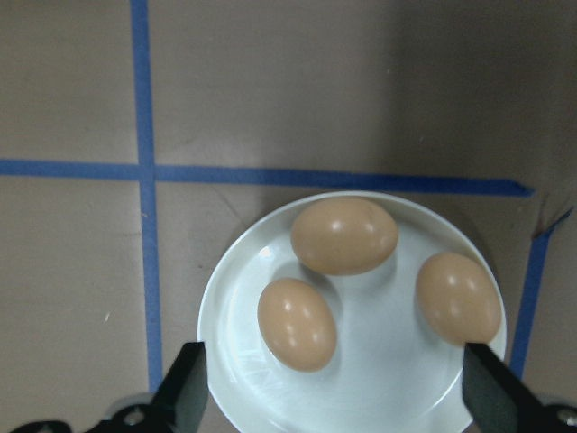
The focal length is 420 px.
distance from camera to the spot at pixel (389,347)?
26.6cm or so.

How far away does the spot at pixel (221,84) sit from the point where this was shot?
About 23.8cm from the camera.

What is the depth value of the spot at pixel (187,195)?
Close to 25.4cm.

